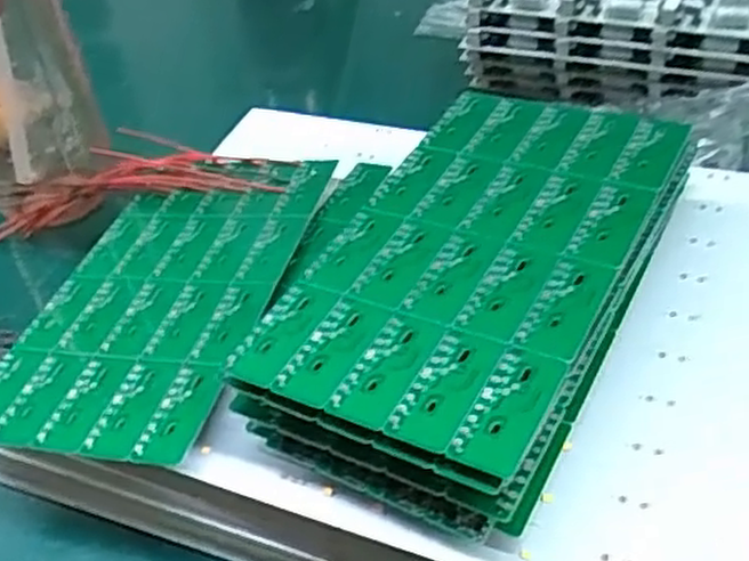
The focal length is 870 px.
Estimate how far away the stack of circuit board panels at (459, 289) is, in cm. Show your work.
Edges: (541, 101), (360, 493)
True size ~ 16.2 cm
Apparent size = sqrt((541 - 360)**2 + (493 - 101)**2) = 432 px
Depth = focal length * true size / apparent size = 870 * 16.2 / 432 = 32.6 cm
